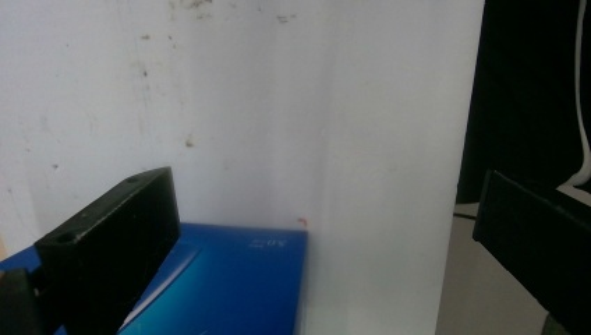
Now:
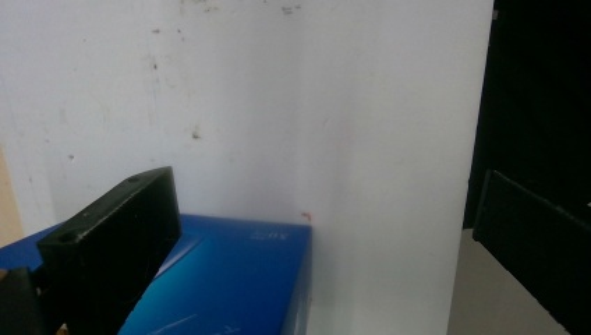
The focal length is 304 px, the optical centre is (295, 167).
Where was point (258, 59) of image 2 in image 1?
[253, 67]
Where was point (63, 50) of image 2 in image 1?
[43, 56]
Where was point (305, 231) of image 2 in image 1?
[302, 236]
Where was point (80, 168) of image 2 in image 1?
[65, 177]
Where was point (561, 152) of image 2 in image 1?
[538, 154]
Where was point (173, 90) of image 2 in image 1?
[165, 97]
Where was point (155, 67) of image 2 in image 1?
[145, 74]
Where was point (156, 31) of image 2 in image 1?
[146, 37]
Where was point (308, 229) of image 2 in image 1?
[304, 234]
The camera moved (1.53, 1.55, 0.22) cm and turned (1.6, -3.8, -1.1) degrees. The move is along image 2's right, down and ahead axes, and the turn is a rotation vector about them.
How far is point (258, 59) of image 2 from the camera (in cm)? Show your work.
Match in image 1: (253, 67)
Lens distortion: small
Corrected for the turn = (253, 67) rotated by (-1.6, 3.8, 1.1) degrees = (275, 76)
Parallax in x = 275 - 258 = 17 px
Pixels from centre = 275 - 295 = -20 px
Depth = (focal length * move right - pixels from centre * move ahead) / parallax = (304 * 1.53 - (-20) * 0.22) / 17 = (465.12 - (-4.4)) / 17 = 469.52 / 17 = 27.6 cm
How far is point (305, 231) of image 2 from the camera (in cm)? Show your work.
Match in image 1: (302, 236)
Lens distortion: small
Corrected for the turn = (302, 236) rotated by (-1.6, 3.8, 1.1) degrees = (321, 246)
Parallax in x = 321 - 305 = 16 px
Pixels from centre = 321 - 295 = 26 px
Depth = (focal length * move right - pixels from centre * move ahead) / parallax = (304 * 1.53 - 26 * 0.22) / 16 = (465.12 - 5.72) / 16 = 459.4 / 16 = 28.7 cm
